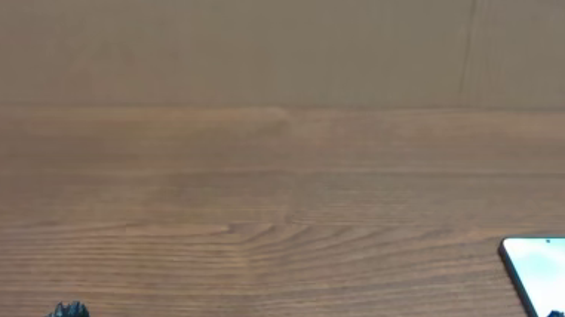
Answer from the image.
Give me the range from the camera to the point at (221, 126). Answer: The point at (221, 126) sits about 57.3 centimeters away.
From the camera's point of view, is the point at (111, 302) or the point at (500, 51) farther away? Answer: That would be the point at (500, 51).
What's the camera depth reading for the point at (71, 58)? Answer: About 62.3 centimeters.
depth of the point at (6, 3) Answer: It's 59.7 centimeters away.
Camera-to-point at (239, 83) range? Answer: About 61.8 centimeters.
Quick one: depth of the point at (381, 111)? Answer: Its depth is about 59.4 centimeters.
